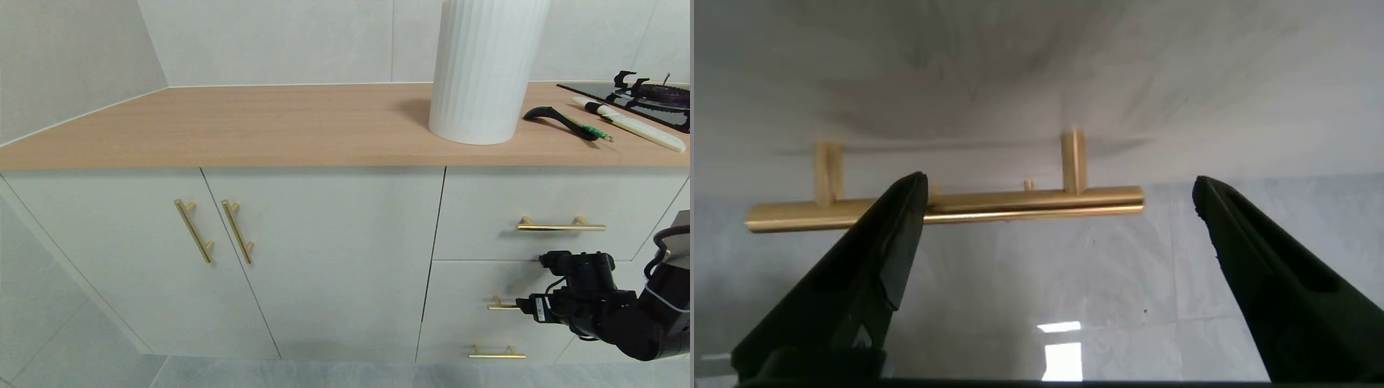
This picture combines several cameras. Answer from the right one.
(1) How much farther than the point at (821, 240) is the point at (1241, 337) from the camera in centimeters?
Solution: ~9.2 cm.
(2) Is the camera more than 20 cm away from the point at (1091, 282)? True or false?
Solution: True.
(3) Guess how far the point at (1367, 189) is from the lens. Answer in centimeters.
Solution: ~65.3 cm.
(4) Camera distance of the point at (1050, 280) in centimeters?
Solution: ~55.3 cm.
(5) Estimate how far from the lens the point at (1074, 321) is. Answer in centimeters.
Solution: ~55.6 cm.
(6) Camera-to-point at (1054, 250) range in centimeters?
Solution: ~55.6 cm.
